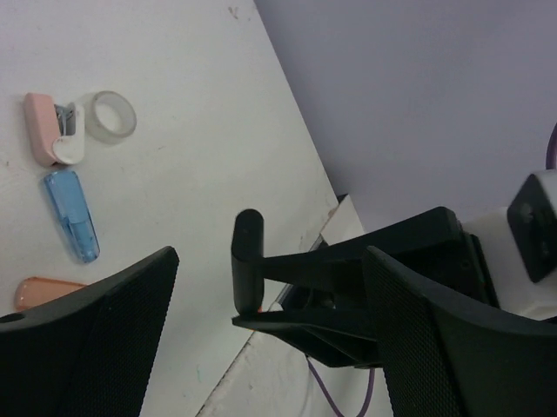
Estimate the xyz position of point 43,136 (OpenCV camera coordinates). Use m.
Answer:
(-0.202, -0.062, 0.281)

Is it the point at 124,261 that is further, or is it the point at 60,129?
the point at 124,261

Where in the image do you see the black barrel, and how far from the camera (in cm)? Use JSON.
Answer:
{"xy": [246, 261], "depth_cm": 19.0}

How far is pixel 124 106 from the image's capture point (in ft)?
1.19

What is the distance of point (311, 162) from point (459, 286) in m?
0.57

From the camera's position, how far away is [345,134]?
76.3 cm

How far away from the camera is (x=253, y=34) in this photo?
0.65 metres

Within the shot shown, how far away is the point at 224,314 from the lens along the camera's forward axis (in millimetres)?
433

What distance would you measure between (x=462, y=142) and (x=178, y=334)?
62.3cm

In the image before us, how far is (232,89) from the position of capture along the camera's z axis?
1.809 ft

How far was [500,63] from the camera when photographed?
0.59 meters

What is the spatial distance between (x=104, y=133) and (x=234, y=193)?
0.20m

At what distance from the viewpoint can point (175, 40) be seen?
46.8 centimetres

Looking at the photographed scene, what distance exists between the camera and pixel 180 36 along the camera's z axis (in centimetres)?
47.8

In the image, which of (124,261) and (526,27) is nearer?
(124,261)

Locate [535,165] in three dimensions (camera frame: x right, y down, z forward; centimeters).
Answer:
(47.5, -8.6, 63.3)

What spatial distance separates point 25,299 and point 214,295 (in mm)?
207

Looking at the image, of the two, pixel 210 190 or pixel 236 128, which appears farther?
pixel 236 128
